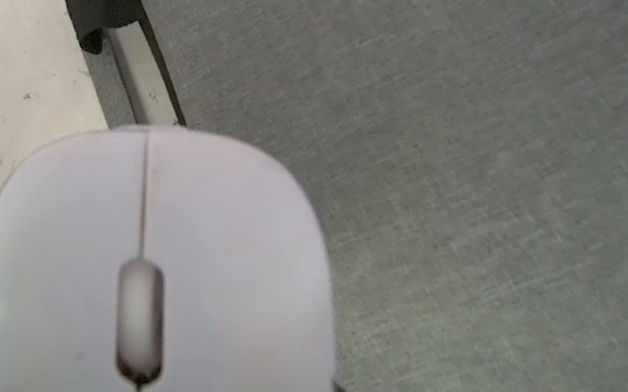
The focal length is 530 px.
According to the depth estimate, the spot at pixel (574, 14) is 18.3cm from the camera.
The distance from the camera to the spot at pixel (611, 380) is 18.3cm.
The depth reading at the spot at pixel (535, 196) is 18.4cm.
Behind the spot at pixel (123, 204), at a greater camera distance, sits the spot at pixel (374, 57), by 10.9cm.
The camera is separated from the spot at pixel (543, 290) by 18.4cm.
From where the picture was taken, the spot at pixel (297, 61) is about 18.7cm away.
